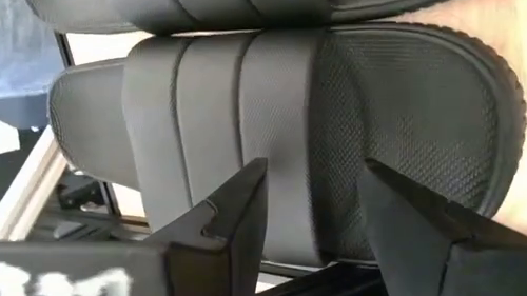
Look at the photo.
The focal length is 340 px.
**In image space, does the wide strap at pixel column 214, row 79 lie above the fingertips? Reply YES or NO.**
YES.

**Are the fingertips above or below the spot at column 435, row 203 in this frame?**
The fingertips appear above the spot at column 435, row 203 in the frame.

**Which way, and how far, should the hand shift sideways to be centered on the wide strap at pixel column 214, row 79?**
Maybe 3.4 cm to the left.

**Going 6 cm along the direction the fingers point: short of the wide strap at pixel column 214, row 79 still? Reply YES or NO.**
NO

